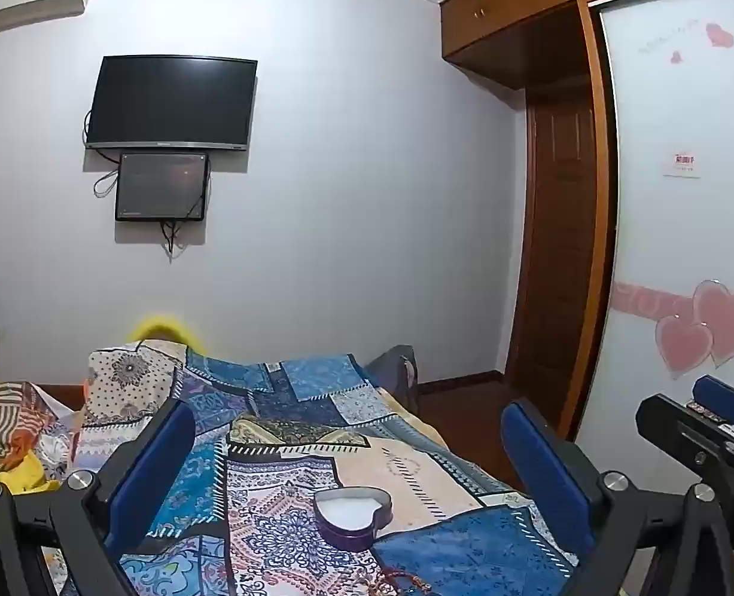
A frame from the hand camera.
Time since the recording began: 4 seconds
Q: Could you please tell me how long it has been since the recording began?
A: It has been 4 seconds since the recording began.
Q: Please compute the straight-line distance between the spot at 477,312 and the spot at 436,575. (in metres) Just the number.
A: 2.05
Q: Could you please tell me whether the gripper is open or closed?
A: The gripper is open.
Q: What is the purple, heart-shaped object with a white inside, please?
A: A heart-shaped box
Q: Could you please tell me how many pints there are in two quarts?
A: There are four pints in two quarts.
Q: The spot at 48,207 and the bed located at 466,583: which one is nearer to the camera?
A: bed located at 466,583
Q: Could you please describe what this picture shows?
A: A robot's grippers reach over a bed with a patchwork-patterned cover in a bedroom, with a heart-shaped box on the bed, a screen on the wall and a wardrobe decorated with pink hearts.
